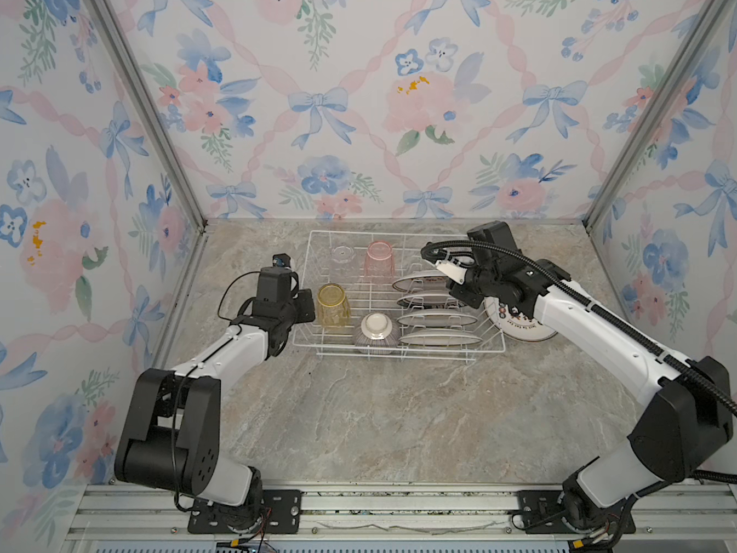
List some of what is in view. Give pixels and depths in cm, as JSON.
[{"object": "clear glass cup", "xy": [343, 252], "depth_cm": 101.8}, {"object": "pink glass cup", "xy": [381, 267], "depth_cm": 101.8}, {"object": "yellow glass cup", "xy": [335, 307], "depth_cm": 91.7}]
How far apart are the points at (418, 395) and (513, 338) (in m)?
0.267
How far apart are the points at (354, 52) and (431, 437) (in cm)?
84.1
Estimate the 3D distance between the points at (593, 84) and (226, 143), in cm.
90.2
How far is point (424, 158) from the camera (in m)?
1.102
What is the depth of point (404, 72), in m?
0.929
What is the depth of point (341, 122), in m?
1.019
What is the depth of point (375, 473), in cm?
80.2
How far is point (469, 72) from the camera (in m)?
0.929
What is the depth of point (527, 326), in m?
1.000
